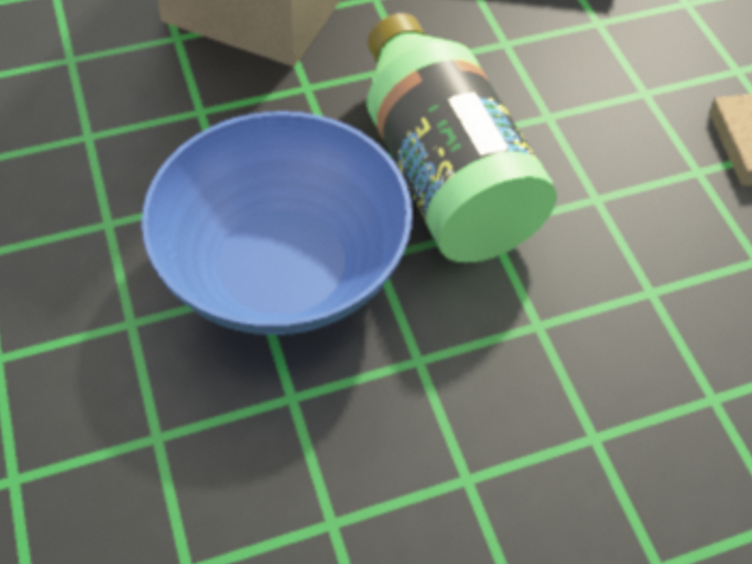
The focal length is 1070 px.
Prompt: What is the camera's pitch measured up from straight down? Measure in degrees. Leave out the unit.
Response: 33

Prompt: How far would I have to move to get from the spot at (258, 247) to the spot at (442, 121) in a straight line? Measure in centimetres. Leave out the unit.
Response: 10.9

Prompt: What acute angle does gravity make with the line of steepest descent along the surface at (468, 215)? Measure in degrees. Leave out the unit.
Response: 1

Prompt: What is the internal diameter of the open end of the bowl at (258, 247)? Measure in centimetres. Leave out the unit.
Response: 11.6

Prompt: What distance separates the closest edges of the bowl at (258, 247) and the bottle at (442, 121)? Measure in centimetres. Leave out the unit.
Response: 0.7

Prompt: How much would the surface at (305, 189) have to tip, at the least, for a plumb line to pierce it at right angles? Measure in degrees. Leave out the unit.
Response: 43

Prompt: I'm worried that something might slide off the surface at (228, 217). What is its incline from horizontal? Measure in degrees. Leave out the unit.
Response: 39

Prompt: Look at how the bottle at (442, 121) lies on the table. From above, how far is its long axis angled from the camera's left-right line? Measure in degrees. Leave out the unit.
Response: 69

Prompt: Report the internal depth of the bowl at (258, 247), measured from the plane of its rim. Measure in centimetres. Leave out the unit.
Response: 4.0

